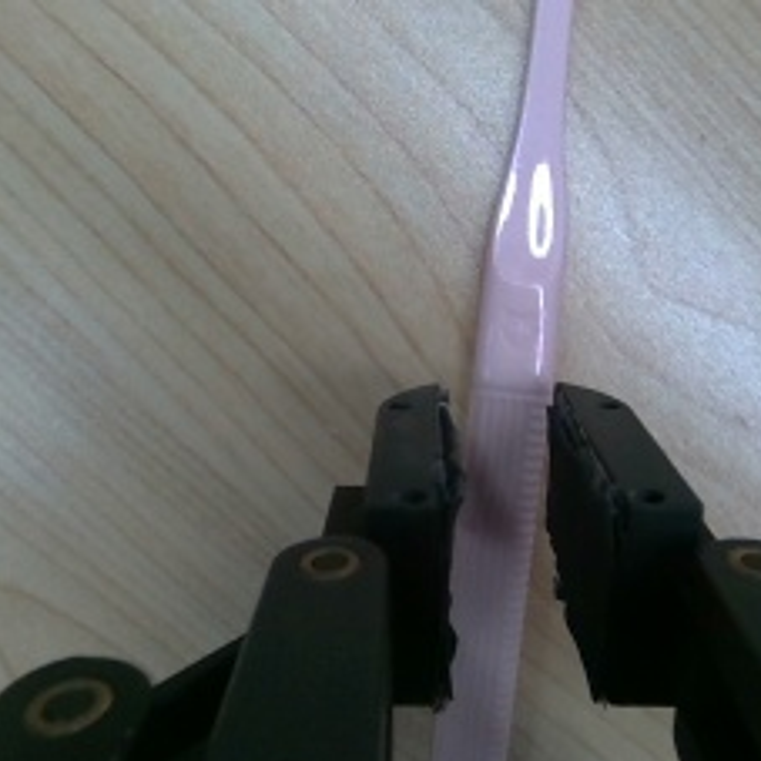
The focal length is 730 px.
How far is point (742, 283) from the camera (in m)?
0.119
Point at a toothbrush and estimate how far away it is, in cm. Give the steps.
Position in the image: (511, 387)
Opposite edges: (470, 398), (544, 406)
Apparent size = √((544 - 470)² + (406 - 398)²) = 74 px
Physical size ≈ 1.0 cm
Distance = focal length × physical size / apparent size = 730 × 1.0 / 74 = 9.9 cm
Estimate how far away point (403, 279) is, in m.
0.122
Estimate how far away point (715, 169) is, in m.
0.117
